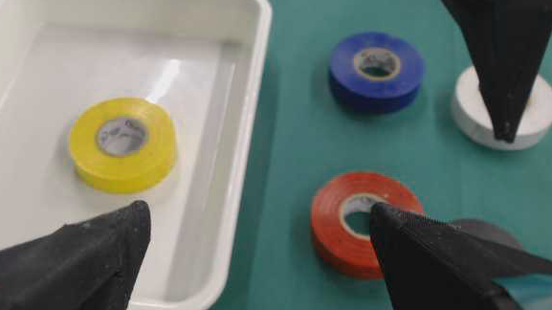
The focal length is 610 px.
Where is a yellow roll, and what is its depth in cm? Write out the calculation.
Pixel: (162, 139)
Endpoints: (69, 150), (176, 141)
Size in pixels = sqrt((176 - 69)^2 + (150 - 141)^2) = 107 px
Actual size ≈ 7.3 cm
Distance = focal length * actual size / size in pixels = 610 * 7.3 / 107 = 41.6 cm
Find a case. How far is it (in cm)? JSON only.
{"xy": [33, 92], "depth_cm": 48.5}
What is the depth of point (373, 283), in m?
0.393
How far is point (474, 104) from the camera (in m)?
0.458
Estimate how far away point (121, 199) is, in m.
0.425
